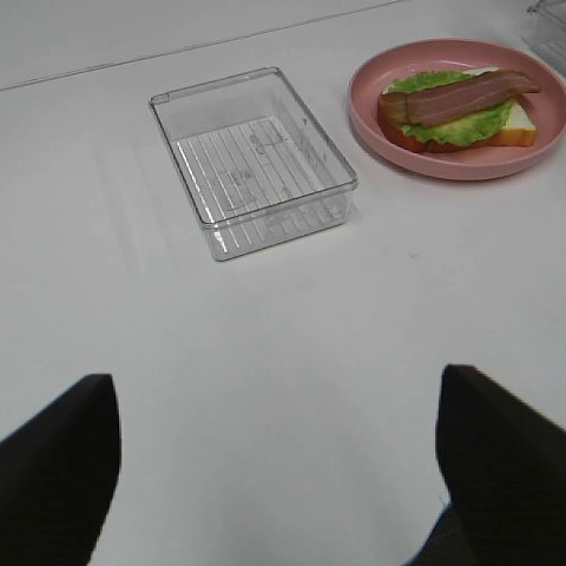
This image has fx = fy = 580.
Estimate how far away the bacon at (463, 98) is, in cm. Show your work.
Actual span: about 15.1 cm
Endpoints: (384, 115), (535, 83)
Span in pixels = sqrt((535 - 384)^2 + (115 - 83)^2) = 154 px
Depth = focal length * actual span / span in pixels = 580 * 15.1 / 154 = 56.9 cm
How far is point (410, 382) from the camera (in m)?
0.396
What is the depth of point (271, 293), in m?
0.453
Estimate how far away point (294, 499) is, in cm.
34.9
